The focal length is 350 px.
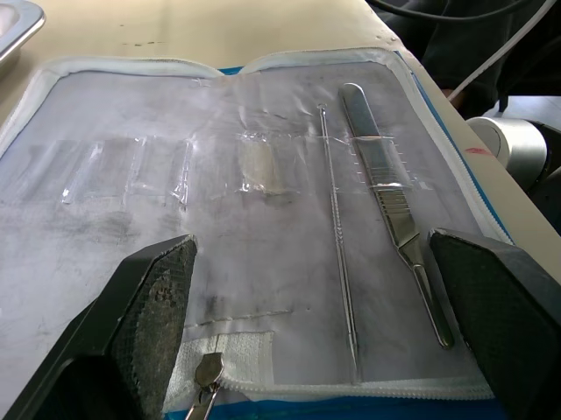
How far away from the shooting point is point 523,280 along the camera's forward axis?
6.4 cm

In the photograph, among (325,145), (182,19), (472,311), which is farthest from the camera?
(182,19)

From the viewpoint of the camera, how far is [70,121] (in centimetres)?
14.1

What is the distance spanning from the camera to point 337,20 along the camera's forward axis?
0.751 feet

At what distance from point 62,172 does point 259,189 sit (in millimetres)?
70

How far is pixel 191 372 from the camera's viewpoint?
0.078 m

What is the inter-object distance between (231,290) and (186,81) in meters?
0.114

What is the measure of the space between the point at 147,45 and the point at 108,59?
0.046m

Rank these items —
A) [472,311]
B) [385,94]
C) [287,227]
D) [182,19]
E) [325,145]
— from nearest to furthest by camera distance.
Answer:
[472,311] < [287,227] < [325,145] < [385,94] < [182,19]

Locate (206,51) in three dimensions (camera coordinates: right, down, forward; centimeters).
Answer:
(-4.5, -9.2, 20.2)

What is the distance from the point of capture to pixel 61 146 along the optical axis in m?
0.130

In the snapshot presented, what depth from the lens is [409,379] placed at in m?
0.077

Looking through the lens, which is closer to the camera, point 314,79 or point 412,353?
point 412,353

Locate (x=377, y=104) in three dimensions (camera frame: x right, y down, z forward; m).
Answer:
(0.041, -0.045, 0.149)

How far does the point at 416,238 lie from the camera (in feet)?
0.338

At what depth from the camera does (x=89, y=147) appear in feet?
0.426

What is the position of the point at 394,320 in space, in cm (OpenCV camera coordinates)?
(2.8, 2.8, 8.7)

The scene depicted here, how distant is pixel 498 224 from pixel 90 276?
0.394 feet

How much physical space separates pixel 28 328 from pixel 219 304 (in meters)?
0.047

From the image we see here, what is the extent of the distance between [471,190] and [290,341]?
3.09 inches

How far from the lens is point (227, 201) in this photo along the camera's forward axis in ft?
0.371

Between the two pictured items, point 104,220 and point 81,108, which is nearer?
point 104,220

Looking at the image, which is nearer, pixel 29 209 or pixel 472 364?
pixel 472 364
